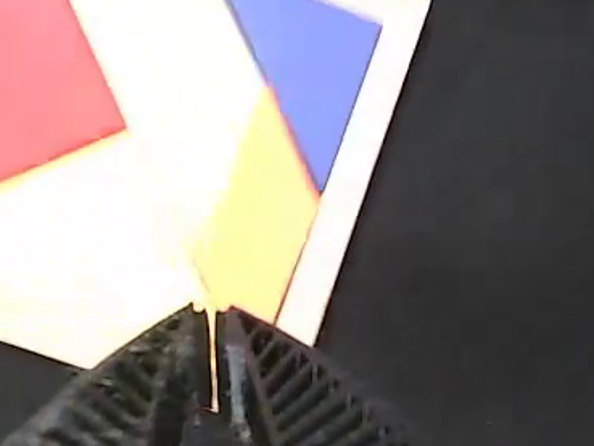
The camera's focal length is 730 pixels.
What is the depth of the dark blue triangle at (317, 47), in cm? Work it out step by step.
Physical size ~ 3.1 cm
Edge pixels: (264, 74), (371, 22)
Size in pixels = sqrt((371 - 264)**2 + (74 - 22)**2) = 119 px
Depth = focal length * physical size / size in pixels = 730 * 3.1 / 119 = 19.0 cm
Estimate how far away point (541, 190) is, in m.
0.197
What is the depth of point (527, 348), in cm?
19.6
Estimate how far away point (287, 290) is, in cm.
18.5
